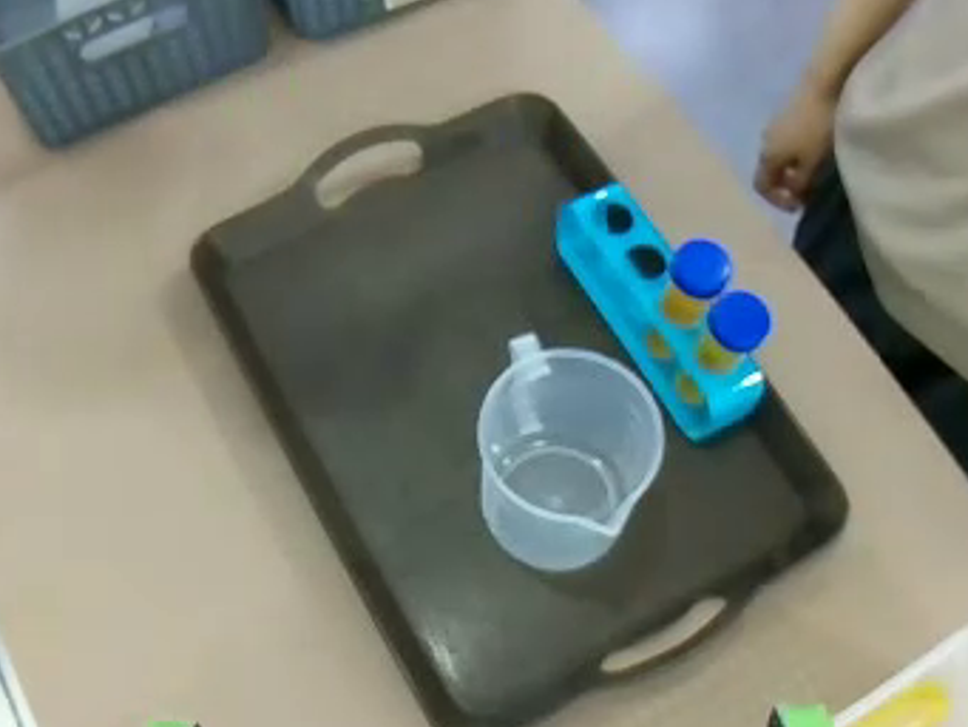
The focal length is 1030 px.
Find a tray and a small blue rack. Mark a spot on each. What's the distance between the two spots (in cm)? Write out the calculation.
Tray: at (373, 305), depth ≈ 68.5 cm
Small blue rack: at (620, 257), depth ≈ 63.3 cm
Offset across the image ≈ 16.0 cm
Depth offset = 68.5 - 63.3 = 5.2 cm
Distance = √(offset across the image² + depth offset²) = √(16.0² + 5.2²) = 16.8 cm
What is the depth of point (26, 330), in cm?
68.5
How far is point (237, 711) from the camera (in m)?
0.585
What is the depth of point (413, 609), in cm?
60.5
